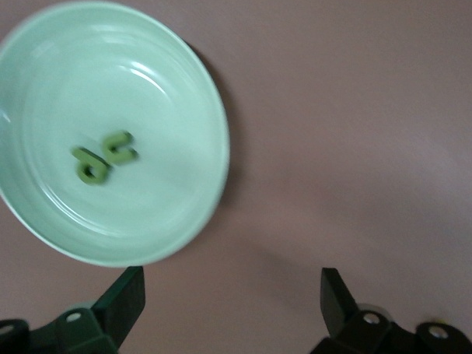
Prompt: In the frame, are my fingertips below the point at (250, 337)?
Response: no

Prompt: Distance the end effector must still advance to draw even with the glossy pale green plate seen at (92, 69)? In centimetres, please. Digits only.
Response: 8.8

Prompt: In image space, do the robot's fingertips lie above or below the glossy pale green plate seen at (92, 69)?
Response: below

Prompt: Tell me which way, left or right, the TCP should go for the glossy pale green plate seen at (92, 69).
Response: left

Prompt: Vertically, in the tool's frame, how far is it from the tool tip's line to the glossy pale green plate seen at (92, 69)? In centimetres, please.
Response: 13.6 up

